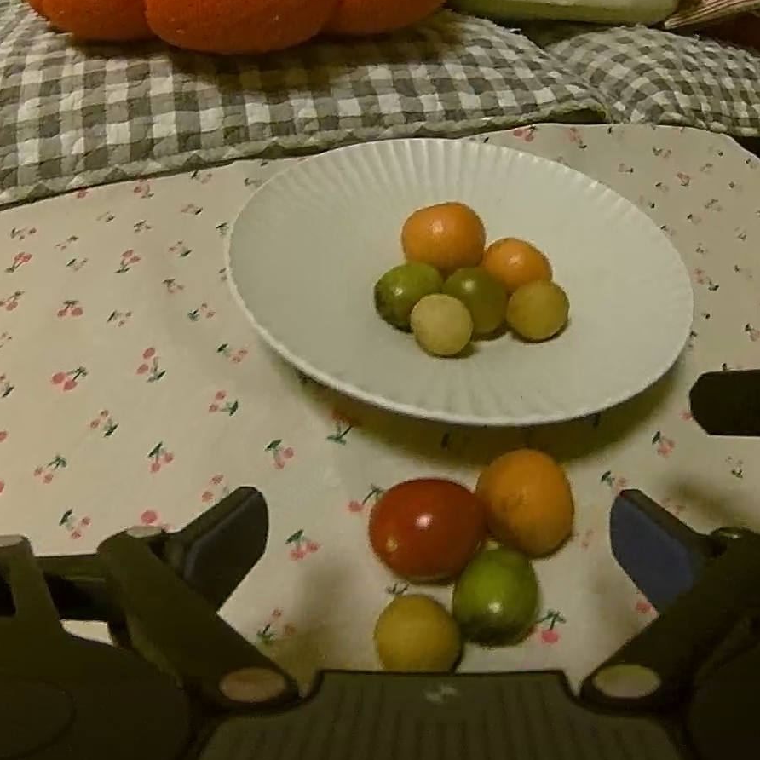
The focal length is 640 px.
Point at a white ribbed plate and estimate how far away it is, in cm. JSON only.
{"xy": [312, 254], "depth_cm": 29.2}
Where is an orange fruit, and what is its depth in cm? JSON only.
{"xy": [525, 501], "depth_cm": 20.1}
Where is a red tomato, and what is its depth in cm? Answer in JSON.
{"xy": [427, 531], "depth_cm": 19.2}
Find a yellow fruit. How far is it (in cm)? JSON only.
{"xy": [418, 633], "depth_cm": 17.1}
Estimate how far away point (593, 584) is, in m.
0.210
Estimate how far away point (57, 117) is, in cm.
33.2
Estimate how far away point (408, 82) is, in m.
0.429
